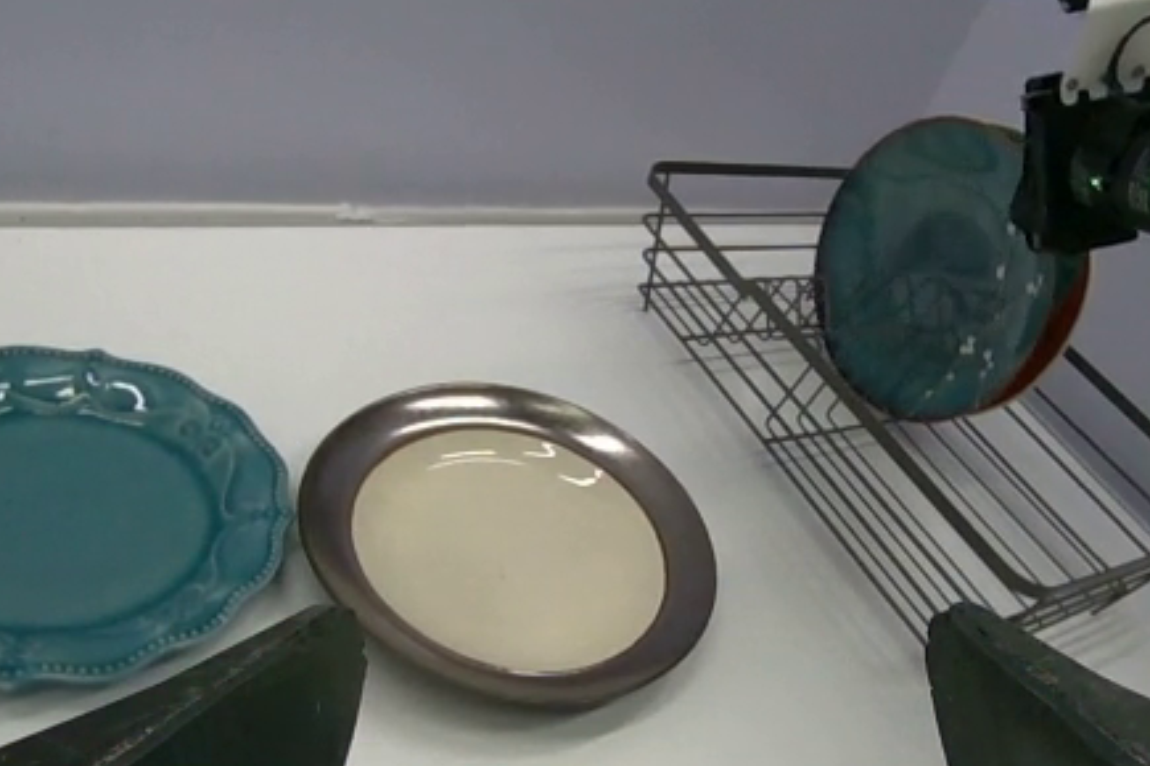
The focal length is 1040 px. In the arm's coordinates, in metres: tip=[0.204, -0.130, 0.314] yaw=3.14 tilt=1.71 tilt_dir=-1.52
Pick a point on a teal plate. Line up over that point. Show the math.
Teal plate: pixel (56, 516)
Going straight down, the gripper lands: below the picture
Offset right in the picture ≈ -0.192 m
Offset up in the picture ≈ 0.246 m
Picture right, in the arm's axes = (cos(yaw), sin(yaw)) = (cos(3.14), sin(3.14)) = (-1.000, 0.002)
Picture up, in the arm's axes = (-sin(yaw), cos(yaw)) = (-0.002, -1.000)
Move = offset right × picture right + offset up × picture up = -0.192 × (-1.000, 0.002) + 0.246 × (-0.002, -1.000) = (0.192, -0.246) m
Goal = tip + move = (0.204, -0.130) + (0.192, -0.246) = (0.396, -0.376) m
Distance to move = √(0.192² + (-0.246)²) = 0.312 m
Already lined up (within 0.02 m)? 0.312 ≥ 0.02, so no
